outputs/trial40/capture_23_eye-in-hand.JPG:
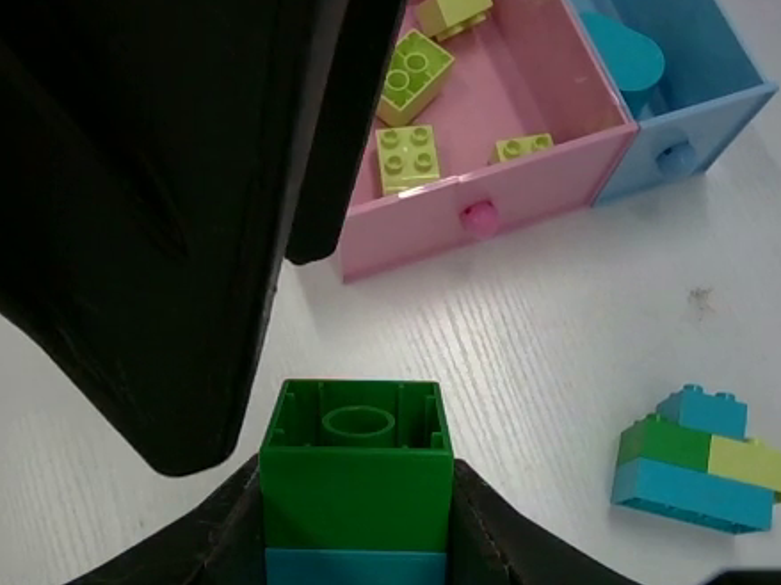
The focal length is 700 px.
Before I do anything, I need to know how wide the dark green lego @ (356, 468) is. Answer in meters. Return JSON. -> {"value_m": 0.031}
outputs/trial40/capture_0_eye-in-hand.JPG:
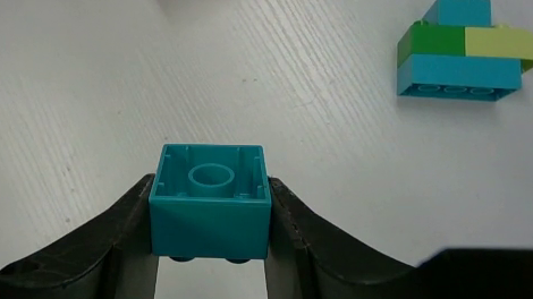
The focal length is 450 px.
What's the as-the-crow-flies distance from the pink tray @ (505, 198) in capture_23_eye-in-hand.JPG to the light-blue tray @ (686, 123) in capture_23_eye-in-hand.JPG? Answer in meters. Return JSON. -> {"value_m": 0.091}
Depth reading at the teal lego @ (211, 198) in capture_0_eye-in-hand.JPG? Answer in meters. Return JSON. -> {"value_m": 0.115}
